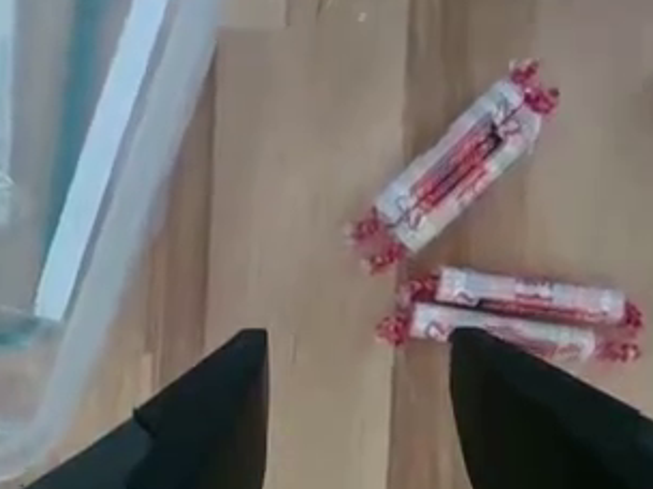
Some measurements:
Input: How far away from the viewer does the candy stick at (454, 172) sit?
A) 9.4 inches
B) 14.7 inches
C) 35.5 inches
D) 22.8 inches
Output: A) 9.4 inches
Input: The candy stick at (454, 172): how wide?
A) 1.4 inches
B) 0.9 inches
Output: B) 0.9 inches
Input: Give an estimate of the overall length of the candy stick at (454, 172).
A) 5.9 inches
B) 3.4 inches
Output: B) 3.4 inches
